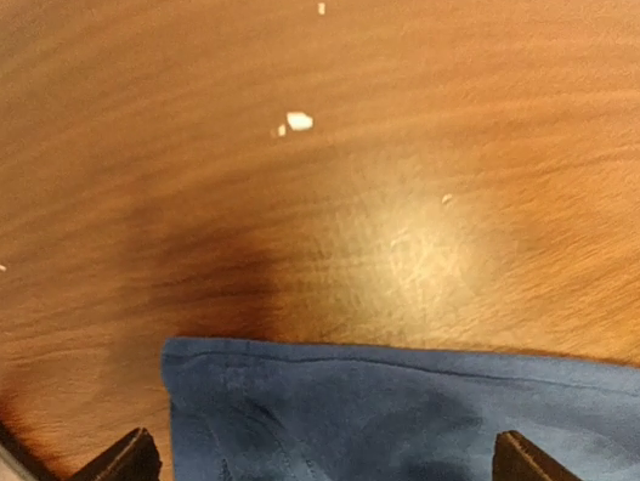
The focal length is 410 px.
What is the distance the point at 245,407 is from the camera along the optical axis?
11.7cm

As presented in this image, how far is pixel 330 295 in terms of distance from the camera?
0.414ft

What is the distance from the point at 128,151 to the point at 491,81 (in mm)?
133

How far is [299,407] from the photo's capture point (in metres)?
0.116

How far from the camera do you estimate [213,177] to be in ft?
0.426

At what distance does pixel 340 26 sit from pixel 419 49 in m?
0.030

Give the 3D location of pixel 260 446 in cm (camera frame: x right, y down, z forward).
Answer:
(-1.9, 6.5, 11.7)

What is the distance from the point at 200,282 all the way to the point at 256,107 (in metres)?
0.061

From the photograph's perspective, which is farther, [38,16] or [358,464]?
[38,16]

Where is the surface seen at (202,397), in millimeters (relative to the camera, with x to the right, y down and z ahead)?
(-37, 49, 118)

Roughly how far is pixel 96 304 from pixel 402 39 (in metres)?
0.143

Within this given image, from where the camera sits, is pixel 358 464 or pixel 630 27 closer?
pixel 358 464

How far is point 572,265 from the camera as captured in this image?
0.127 meters

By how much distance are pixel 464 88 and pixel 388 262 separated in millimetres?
69

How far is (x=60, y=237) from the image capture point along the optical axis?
128 mm

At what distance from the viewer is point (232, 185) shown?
0.130m

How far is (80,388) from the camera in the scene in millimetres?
122

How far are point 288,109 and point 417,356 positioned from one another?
9.0 cm

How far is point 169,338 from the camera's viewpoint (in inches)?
4.83

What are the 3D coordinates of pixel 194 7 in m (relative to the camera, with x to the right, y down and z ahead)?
(-0.049, -0.091, 0.137)
